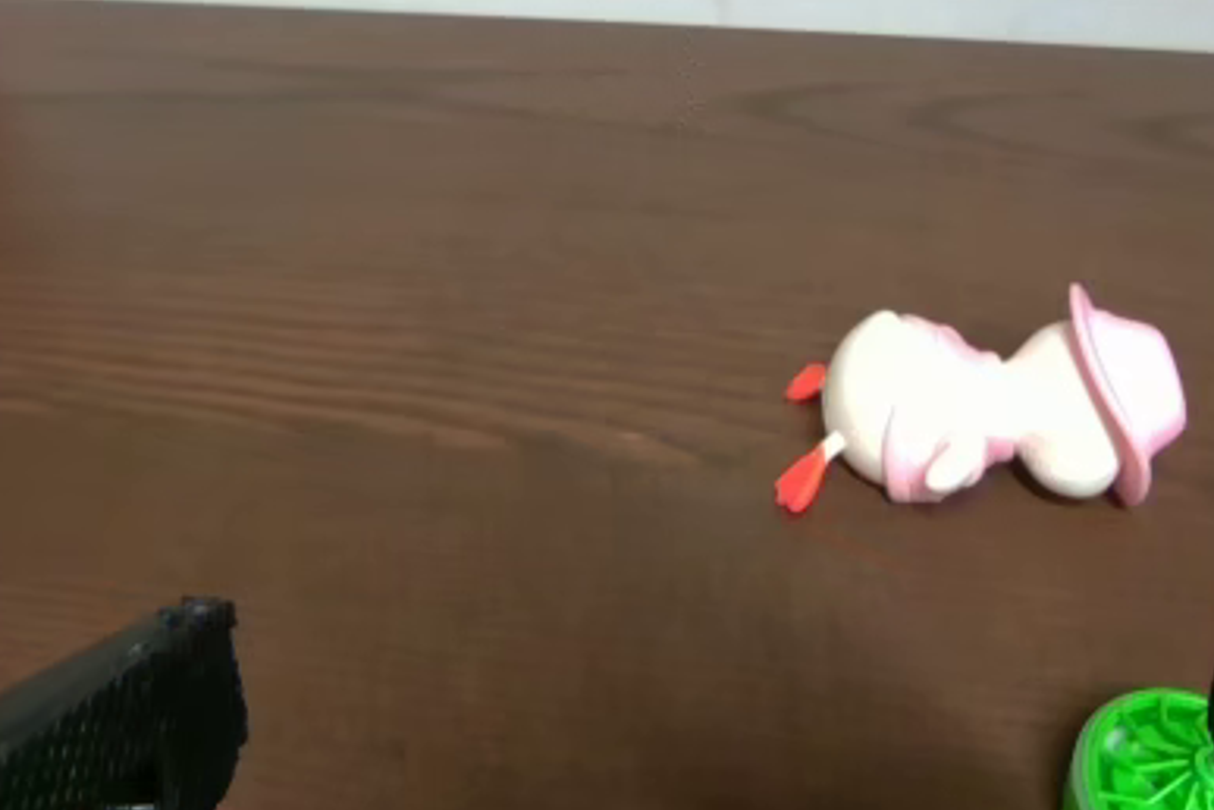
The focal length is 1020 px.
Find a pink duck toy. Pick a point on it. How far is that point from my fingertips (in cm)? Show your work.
Where the fingertips would meet: pixel (703, 654), depth ~ 9.5 cm
Pink duck toy: pixel (939, 406), depth ~ 29.8 cm
Ahead = object depth - fingertip depth = 29.8 - 9.5 = 20.3 cm
Right of the fingertips ~ 6.7 cm
Down from the fingertips ~ -0.1 cm
Distance = sqrt(ahead**2 + right**2 + down**2) = sqrt(20.3**2 + 6.7**2 + (-0.1)**2) = 21.4 cm
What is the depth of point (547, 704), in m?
0.26
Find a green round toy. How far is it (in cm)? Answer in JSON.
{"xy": [1149, 783], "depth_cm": 22.0}
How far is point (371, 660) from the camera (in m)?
0.27
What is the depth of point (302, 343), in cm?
37.2
